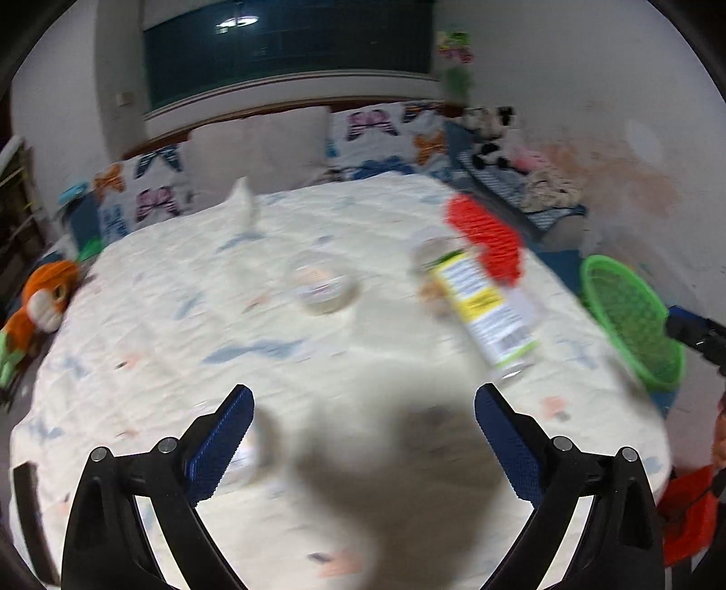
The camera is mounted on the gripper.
Which is at less depth: the surface at column 310, row 97 or the surface at column 465, row 494? -> the surface at column 465, row 494
ok so the surface at column 377, row 398 and the surface at column 545, row 309, which one is further away from the camera in this shot -> the surface at column 545, row 309
Is the surface at column 487, row 356 more in the foreground than the surface at column 169, row 167? Return a boolean. -> true
Guess how far the surface at column 431, row 347 is from the lens. (Unit: metres) -> 0.245 m
